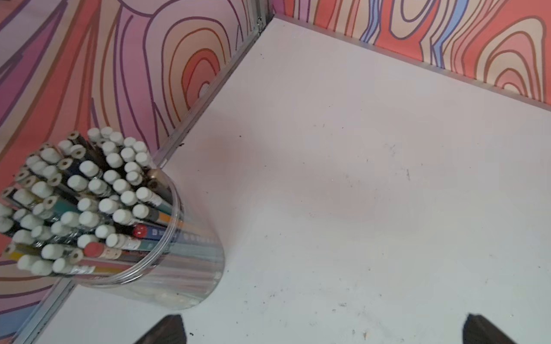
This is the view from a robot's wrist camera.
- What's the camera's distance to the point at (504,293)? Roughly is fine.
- Its depth is about 296 mm.
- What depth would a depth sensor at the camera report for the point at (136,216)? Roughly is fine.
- Approximately 179 mm.
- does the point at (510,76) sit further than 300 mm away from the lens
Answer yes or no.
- Yes.
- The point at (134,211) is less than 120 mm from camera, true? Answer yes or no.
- No.
